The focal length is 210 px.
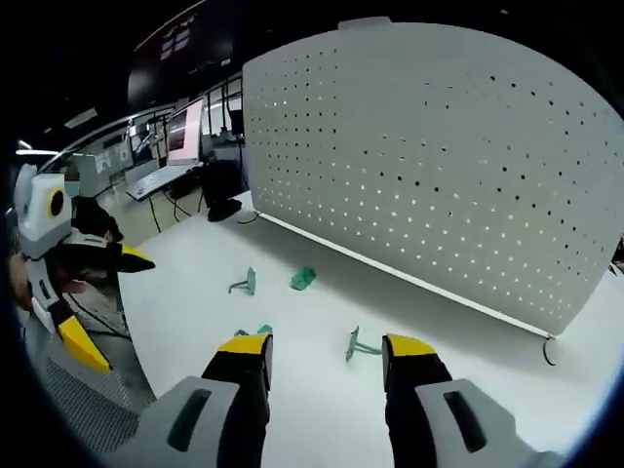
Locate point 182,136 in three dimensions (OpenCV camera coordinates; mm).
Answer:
(-538, -393, 571)

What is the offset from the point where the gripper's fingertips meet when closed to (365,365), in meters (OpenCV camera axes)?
(0.033, 0.083, 0.066)

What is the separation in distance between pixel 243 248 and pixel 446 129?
0.38m

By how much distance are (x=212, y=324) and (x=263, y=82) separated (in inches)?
16.44

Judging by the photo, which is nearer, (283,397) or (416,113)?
(283,397)

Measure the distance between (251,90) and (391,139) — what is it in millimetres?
311

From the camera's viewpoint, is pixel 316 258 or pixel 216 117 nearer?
pixel 316 258

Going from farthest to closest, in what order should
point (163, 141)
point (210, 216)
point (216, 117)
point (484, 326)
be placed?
point (216, 117) → point (163, 141) → point (210, 216) → point (484, 326)

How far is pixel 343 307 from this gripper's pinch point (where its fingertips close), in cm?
14.3

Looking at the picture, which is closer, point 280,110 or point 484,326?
point 484,326

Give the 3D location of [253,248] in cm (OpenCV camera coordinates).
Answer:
(-13.4, 1.6, 37.7)

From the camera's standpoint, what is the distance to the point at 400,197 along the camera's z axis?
256 mm

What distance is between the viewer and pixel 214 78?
3.76 metres

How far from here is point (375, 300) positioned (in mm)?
274

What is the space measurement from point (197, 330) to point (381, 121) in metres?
0.36

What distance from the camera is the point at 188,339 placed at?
0.666 ft

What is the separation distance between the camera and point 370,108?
22.1 cm

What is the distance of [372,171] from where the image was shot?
263 millimetres

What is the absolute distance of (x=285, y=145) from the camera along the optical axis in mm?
338

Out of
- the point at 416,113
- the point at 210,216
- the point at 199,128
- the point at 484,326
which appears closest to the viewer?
the point at 416,113

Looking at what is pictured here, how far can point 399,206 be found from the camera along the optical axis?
262 millimetres

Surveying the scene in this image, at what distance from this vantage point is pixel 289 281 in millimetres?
307

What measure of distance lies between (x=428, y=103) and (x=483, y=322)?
0.30 metres

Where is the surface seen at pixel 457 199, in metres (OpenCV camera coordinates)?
(0.159, -0.048, 0.207)

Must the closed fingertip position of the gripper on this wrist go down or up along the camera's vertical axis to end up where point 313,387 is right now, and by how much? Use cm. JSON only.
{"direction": "down", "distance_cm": 9.7}

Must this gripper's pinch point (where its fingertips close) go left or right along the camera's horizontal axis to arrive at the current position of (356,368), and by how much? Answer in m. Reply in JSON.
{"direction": "right", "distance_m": 0.023}

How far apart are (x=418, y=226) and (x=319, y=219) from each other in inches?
6.95
